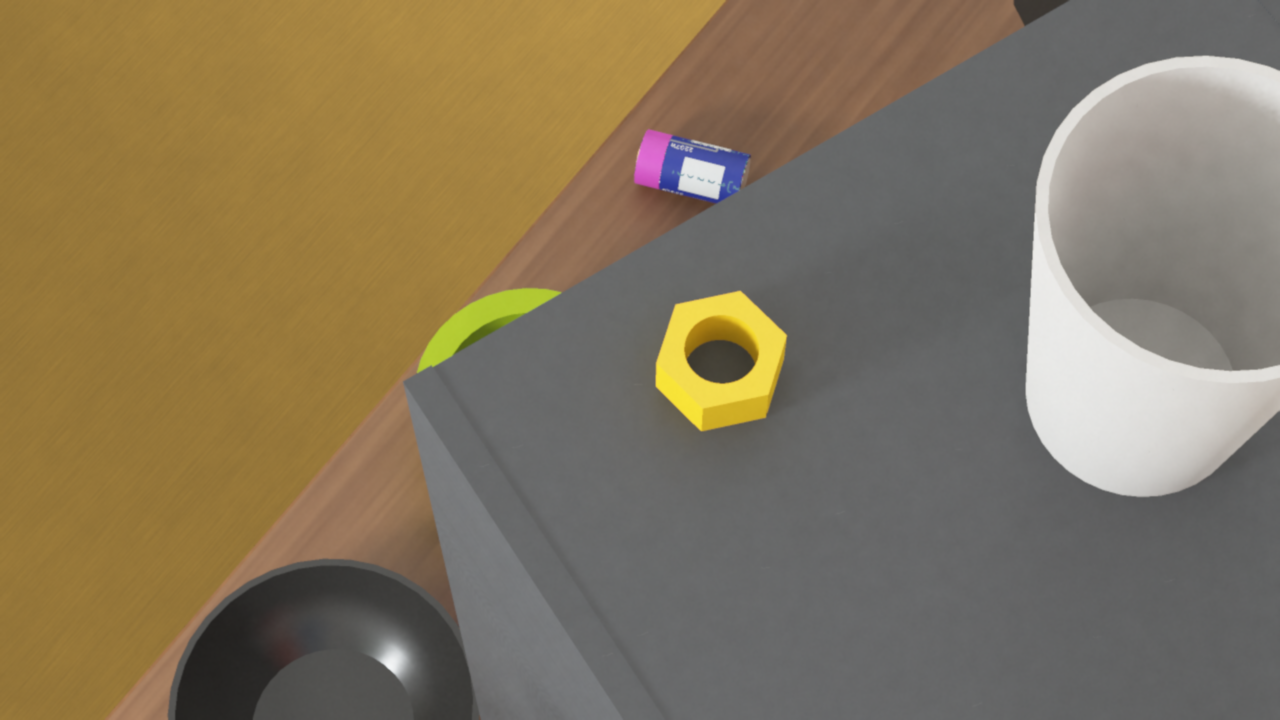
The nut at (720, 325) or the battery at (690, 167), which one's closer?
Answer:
The nut.
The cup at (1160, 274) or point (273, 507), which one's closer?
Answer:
The cup at (1160, 274).
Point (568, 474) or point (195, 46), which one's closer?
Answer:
Point (568, 474).
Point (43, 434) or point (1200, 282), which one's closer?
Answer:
Point (1200, 282).
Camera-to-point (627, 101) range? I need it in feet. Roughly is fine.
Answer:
~7 feet.
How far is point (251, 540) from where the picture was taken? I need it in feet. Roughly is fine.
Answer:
~6 feet.
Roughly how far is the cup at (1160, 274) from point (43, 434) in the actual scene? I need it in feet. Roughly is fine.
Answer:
~5 feet.
